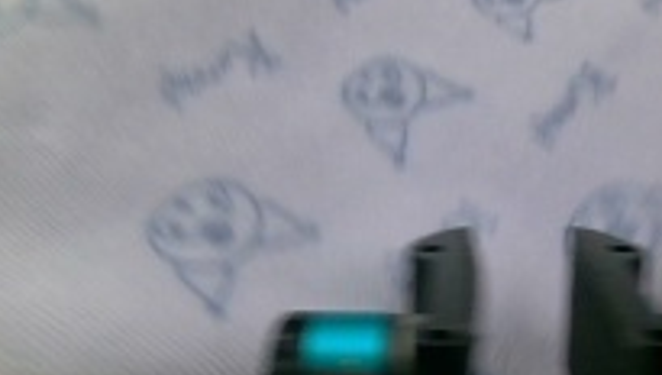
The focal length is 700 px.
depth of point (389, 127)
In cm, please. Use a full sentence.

From the viewpoint of this photo, point (389, 127) is 16.7 cm away.

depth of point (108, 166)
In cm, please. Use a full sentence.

From the viewpoint of this photo, point (108, 166) is 15.3 cm away.

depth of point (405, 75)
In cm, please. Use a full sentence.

From the viewpoint of this photo, point (405, 75) is 17.3 cm away.

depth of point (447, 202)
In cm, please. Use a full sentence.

From the viewpoint of this photo, point (447, 202) is 15.7 cm away.

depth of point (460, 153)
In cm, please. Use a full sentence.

From the viewpoint of this photo, point (460, 153) is 16.3 cm away.

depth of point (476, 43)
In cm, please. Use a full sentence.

From the viewpoint of this photo, point (476, 43) is 17.6 cm away.

